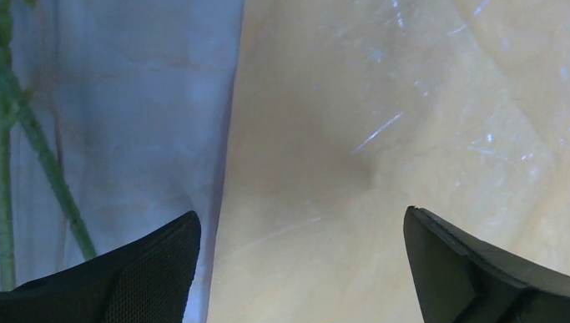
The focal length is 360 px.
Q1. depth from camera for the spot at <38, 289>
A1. Around 7.1 centimetres

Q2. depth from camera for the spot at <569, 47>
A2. Around 15.9 centimetres

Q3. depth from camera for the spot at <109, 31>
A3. Around 12.3 centimetres

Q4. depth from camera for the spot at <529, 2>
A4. Around 14.9 centimetres

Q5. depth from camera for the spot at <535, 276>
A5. Around 7.5 centimetres

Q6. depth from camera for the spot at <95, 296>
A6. Around 7.8 centimetres

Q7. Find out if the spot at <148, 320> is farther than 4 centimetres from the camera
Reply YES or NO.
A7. YES

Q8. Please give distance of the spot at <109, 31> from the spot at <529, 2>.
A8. Around 16.6 centimetres

